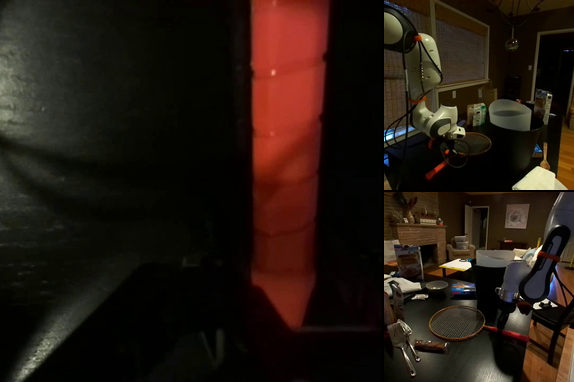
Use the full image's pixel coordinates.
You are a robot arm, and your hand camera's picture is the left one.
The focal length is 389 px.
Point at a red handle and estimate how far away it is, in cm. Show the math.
Location: (287, 122)
Endpoints: (252, 165), (318, 165)
Apparent span = 318 - 252 = 66 px
Actual span ≈ 2.4 cm
Distance = focal length × actual span / apparent span = 389 × 2.4 / 66 = 14.1 cm
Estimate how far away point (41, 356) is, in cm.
18.8
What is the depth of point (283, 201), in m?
0.142
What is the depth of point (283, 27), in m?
0.121
